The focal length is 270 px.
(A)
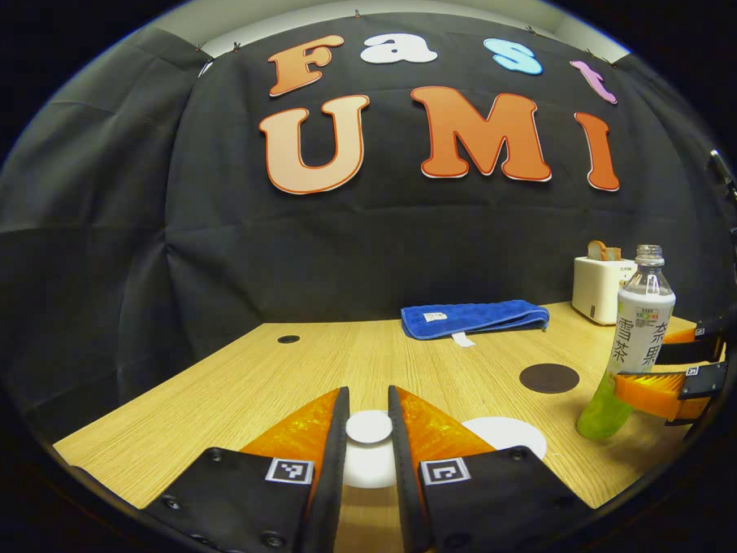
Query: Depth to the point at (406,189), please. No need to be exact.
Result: Approximately 24 inches.
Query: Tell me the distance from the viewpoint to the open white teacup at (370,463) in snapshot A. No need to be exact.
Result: Approximately 3 inches.
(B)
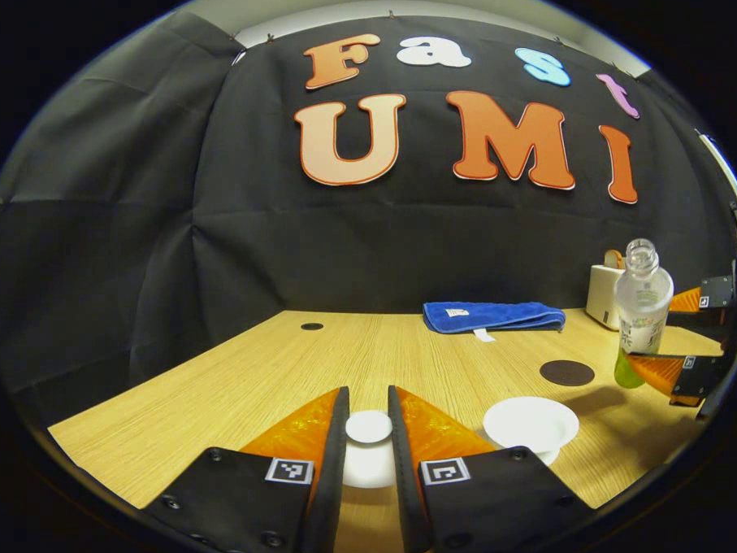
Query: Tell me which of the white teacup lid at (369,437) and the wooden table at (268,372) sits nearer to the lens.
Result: The white teacup lid.
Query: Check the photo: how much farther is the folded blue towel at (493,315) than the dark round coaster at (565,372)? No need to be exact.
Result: Approximately 11 inches.
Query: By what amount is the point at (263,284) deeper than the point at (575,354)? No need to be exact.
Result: Approximately 14 inches.
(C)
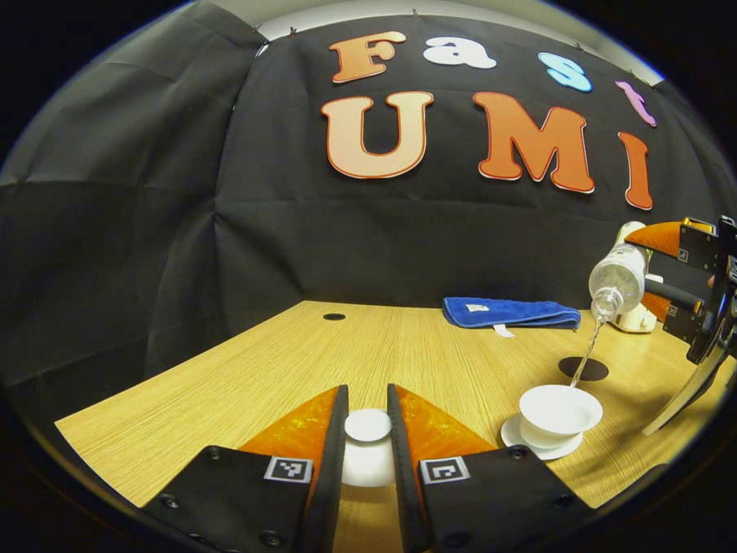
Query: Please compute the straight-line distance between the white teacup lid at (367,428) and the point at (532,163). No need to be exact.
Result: Approximately 30 inches.
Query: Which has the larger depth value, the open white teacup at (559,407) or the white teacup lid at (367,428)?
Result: The open white teacup.
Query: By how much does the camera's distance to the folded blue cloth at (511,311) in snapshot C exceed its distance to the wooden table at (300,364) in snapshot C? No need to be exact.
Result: Approximately 9 inches.
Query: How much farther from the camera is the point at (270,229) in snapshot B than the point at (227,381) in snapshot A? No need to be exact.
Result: 13 inches.
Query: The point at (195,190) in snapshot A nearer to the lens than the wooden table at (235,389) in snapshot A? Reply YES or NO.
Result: NO.
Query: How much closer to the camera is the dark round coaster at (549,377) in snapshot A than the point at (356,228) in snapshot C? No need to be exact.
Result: 15 inches.
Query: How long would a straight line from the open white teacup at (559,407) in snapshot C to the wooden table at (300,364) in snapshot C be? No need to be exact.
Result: Approximately 13 inches.
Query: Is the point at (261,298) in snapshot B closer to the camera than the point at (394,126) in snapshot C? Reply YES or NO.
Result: NO.
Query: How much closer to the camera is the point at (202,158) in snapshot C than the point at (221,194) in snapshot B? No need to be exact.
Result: 4 inches.
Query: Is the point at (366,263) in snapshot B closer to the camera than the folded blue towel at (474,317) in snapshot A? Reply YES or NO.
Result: NO.
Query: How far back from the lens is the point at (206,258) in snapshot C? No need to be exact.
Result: Approximately 24 inches.
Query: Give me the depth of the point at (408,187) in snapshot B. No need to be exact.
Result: Approximately 25 inches.
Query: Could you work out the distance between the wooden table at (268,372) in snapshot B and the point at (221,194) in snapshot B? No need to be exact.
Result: Approximately 23 inches.
